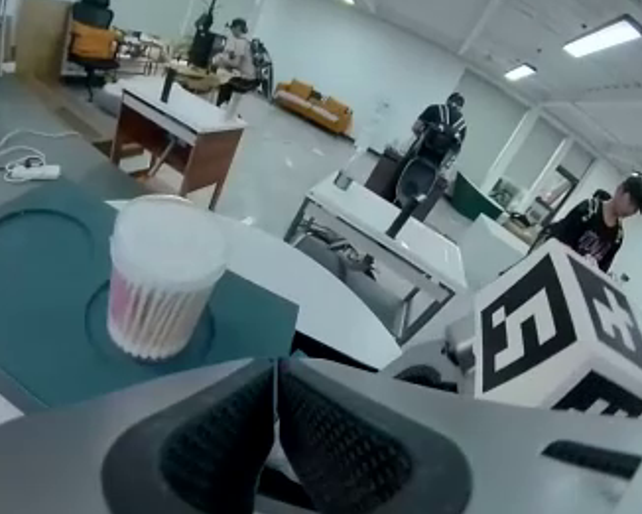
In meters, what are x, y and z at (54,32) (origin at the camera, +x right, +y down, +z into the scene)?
(-3.033, -2.544, 2.011)

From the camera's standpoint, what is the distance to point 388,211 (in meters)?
1.369

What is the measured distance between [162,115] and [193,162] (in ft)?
0.966

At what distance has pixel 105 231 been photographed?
0.675 ft

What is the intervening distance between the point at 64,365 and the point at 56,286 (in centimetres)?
5.8

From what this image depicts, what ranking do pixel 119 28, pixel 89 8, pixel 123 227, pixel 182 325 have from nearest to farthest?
pixel 123 227
pixel 182 325
pixel 89 8
pixel 119 28

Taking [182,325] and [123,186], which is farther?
[123,186]

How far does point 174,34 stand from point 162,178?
406.4 cm

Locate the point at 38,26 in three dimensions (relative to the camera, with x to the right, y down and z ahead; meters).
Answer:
(-3.055, -2.477, 1.785)

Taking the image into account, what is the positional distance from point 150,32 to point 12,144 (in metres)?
3.803

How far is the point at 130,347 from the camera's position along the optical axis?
14.5cm

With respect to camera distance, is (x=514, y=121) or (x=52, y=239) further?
(x=514, y=121)

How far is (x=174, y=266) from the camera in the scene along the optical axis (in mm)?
119

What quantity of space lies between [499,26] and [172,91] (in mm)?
4574

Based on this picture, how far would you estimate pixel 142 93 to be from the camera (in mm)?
1207

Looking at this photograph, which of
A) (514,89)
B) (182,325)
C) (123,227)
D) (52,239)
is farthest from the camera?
(514,89)

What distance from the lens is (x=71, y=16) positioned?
2032 millimetres

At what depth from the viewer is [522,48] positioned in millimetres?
3514

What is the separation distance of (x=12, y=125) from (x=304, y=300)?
2.361 metres

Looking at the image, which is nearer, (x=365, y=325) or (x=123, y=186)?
(x=365, y=325)

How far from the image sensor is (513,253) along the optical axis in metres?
3.460

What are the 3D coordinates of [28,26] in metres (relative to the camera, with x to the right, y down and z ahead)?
(-3.079, -2.406, 1.676)

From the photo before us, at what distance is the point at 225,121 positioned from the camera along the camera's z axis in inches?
53.16
